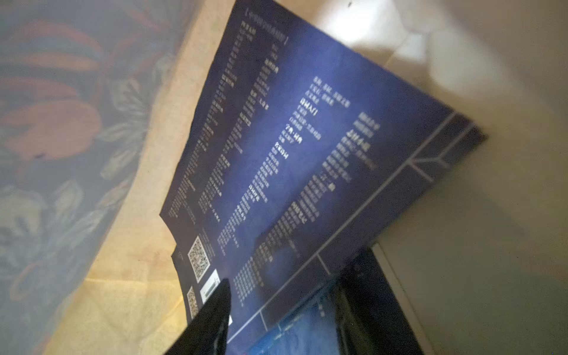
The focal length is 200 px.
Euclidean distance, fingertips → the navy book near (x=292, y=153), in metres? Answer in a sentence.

The navy book near (x=292, y=153) is located 0.061m from the end effector's fingertips.

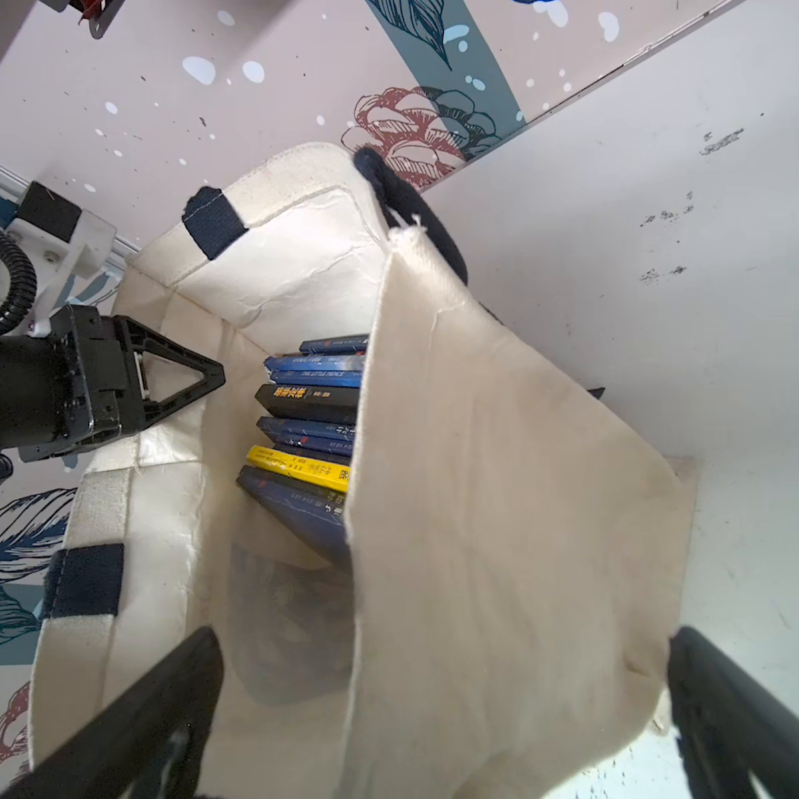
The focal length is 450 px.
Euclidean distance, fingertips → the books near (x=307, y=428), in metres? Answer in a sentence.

The books near (x=307, y=428) is located 0.216m from the end effector's fingertips.

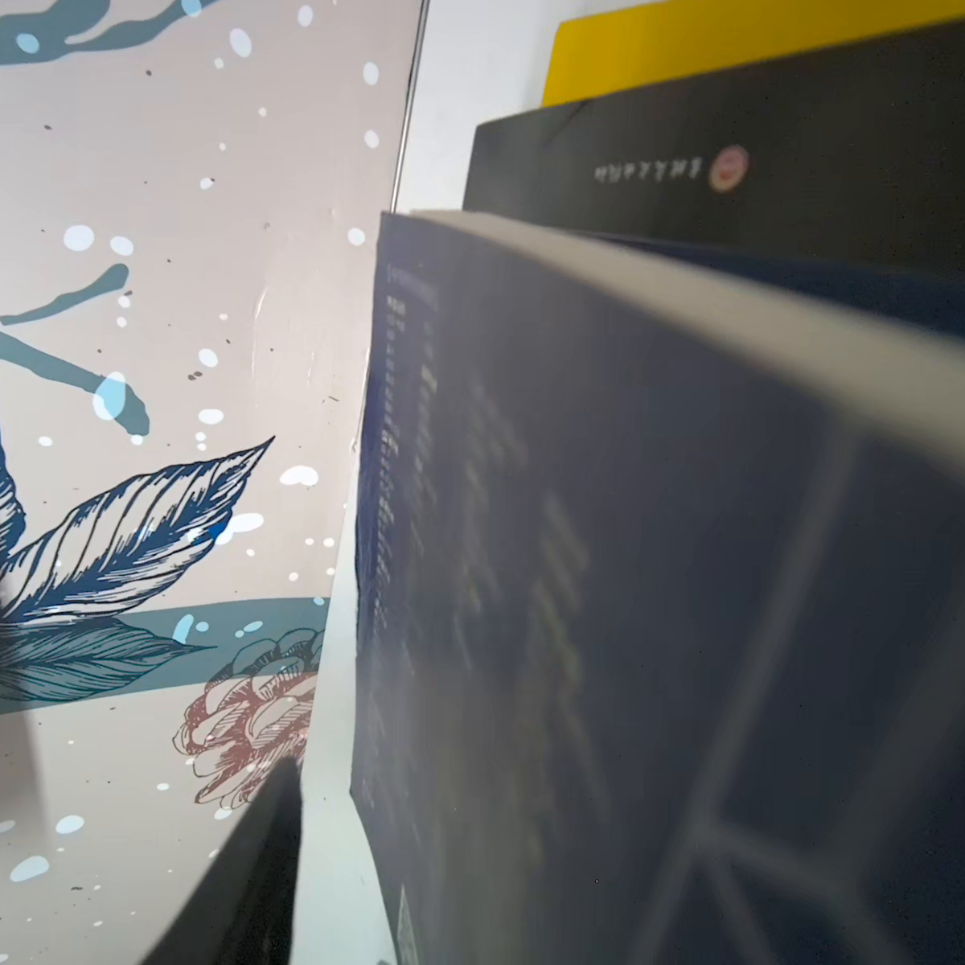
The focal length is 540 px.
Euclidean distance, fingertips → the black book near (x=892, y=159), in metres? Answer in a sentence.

The black book near (x=892, y=159) is located 0.112m from the end effector's fingertips.

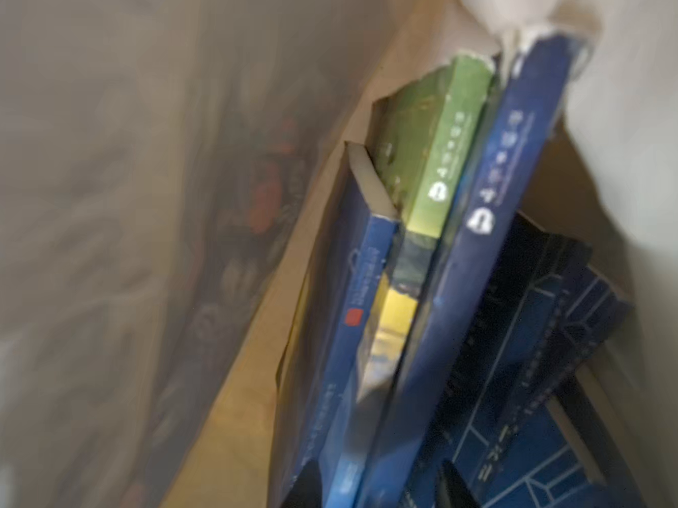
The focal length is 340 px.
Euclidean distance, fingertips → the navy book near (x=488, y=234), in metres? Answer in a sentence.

The navy book near (x=488, y=234) is located 0.068m from the end effector's fingertips.

